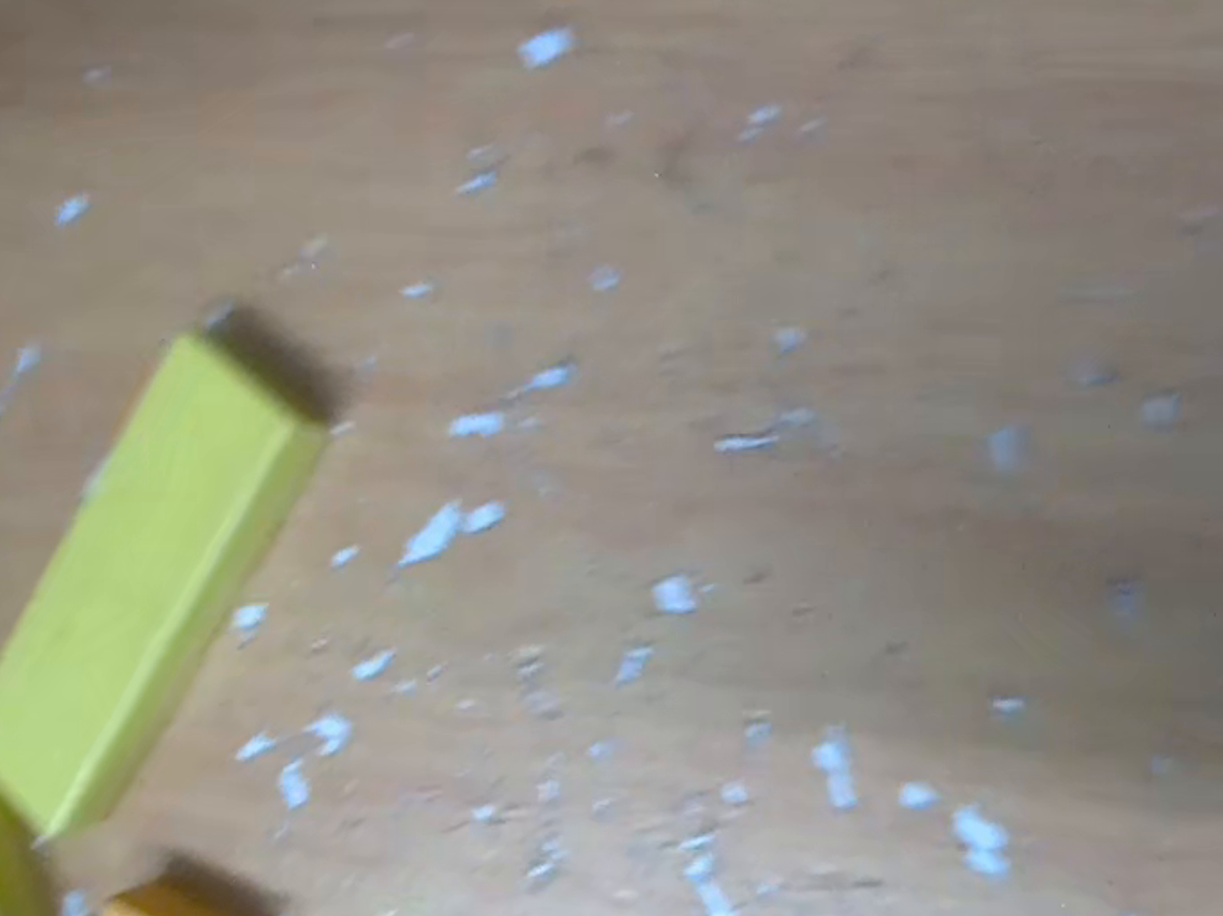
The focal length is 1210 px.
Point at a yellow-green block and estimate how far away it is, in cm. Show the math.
Pixel: (210, 461)
Edges: (14, 807), (257, 378)
Size in the image = √((257 − 14)² + (807 − 378)²) = 493 px
Real size ≈ 9.0 cm
Distance = focal length × real size ÷ size in the image = 1210 × 9.0 ÷ 493 = 22.1 cm
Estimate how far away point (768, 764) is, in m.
0.197
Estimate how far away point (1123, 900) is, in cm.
18.1
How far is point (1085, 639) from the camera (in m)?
0.182
